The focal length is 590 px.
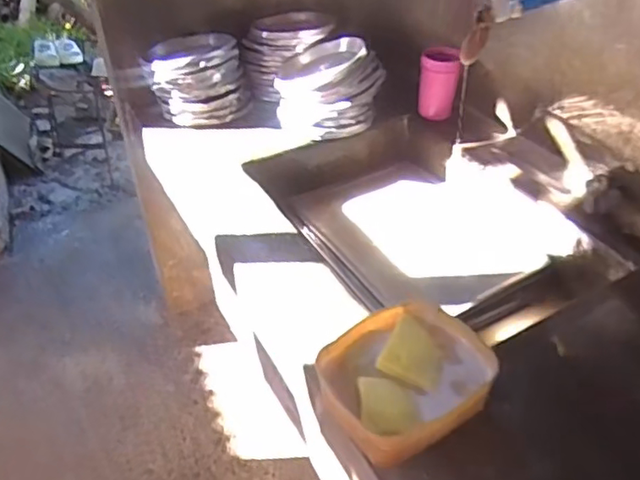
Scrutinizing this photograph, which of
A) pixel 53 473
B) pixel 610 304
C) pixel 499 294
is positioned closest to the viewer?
pixel 610 304

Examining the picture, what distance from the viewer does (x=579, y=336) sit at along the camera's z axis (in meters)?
0.833

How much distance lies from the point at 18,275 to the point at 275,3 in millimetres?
1416

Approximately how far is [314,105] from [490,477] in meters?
0.810

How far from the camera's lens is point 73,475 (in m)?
1.500

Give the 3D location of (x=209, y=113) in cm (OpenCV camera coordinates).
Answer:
(-24.6, -28.2, 131.3)

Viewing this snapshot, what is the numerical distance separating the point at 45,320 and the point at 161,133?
101.8 centimetres

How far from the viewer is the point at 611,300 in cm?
87.9

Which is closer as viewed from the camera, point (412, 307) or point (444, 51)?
point (412, 307)

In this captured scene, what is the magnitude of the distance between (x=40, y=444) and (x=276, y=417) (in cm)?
63.4

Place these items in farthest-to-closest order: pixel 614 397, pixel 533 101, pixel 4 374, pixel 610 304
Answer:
pixel 4 374 → pixel 533 101 → pixel 610 304 → pixel 614 397

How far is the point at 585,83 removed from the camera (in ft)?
3.552

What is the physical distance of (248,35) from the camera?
138.7cm

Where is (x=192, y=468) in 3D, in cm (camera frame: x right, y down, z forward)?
(-32.4, 58.2, 150.0)

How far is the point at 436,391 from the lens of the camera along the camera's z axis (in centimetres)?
70.5

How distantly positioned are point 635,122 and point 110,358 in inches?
61.37

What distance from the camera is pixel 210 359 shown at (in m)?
1.722

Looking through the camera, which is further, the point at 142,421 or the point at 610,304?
the point at 142,421

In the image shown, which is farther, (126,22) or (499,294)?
(126,22)

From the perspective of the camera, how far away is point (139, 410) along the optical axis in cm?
163.8

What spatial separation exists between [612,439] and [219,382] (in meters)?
1.153

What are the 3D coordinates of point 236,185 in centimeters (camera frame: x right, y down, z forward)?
(-16.6, -10.9, 117.3)

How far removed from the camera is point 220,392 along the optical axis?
5.416ft
